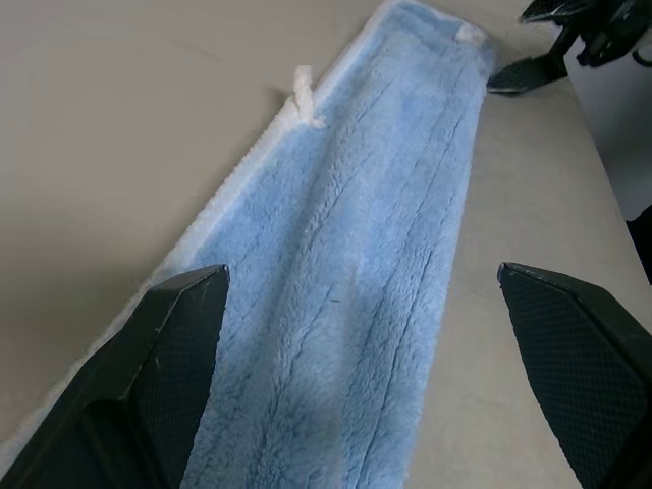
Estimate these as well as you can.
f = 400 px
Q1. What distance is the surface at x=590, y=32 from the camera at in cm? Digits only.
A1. 30.1

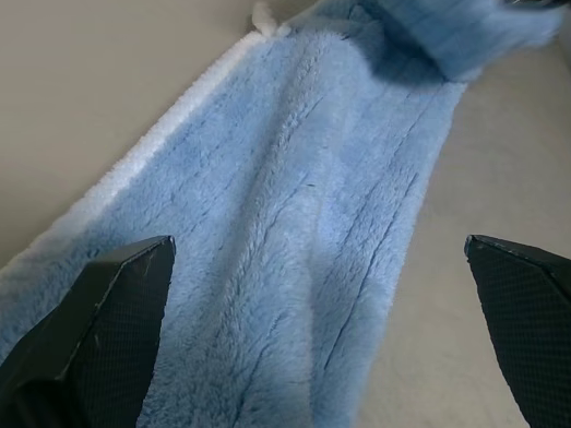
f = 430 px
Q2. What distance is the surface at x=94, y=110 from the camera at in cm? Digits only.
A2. 15.6

